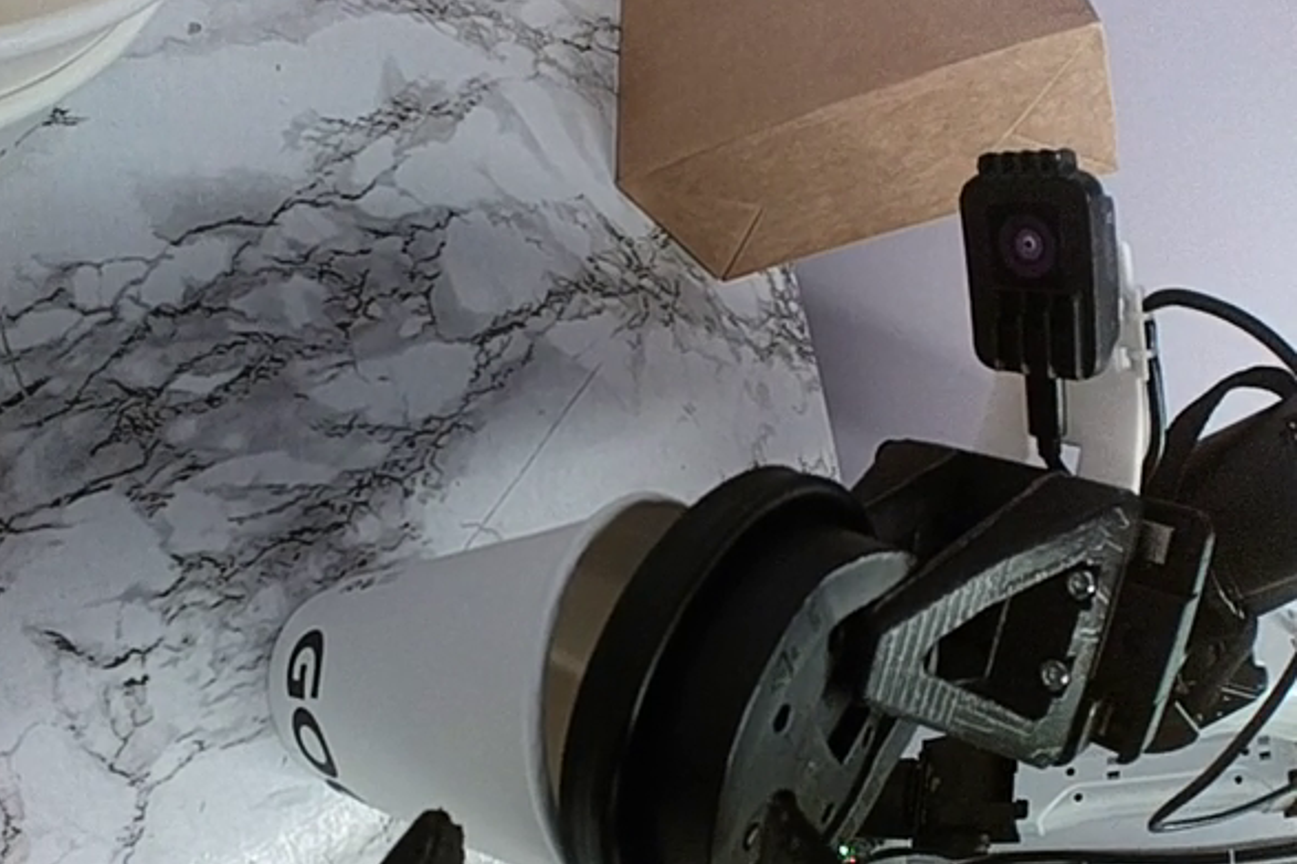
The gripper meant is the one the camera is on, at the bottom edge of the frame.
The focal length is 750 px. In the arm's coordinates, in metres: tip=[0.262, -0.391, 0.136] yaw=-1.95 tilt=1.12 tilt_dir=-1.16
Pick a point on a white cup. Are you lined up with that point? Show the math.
White cup: pixel (425, 688)
Going straight down, the gripper lands at: (590, 839)
Offset right in the image: about 0.009 m, ignoring height (the point only appears left of the landing spot because of the viewpoint)
Offset up in the image: about 0.020 m
Image right, in the arm's axes = (cos(yaw), sin(yaw)) = (cos(-1.95), sin(-1.95)) = (-0.370, -0.929)
Image up, in the arm's axes = (-sin(yaw), cos(yaw)) = (0.929, -0.370)
Move = offset right * image right + offset up * image up = 0.009 * (-0.370, -0.929) + 0.020 * (0.929, -0.370) = (0.015, -0.016) m
Target = tip + move = (0.262, -0.391) + (0.015, -0.016) = (0.277, -0.407) m
Distance to move = sqrt(0.015^2 + (-0.016)^2) = 0.022 m
Lined up (within 0.02 m)? 0.022 >= 0.02, so no
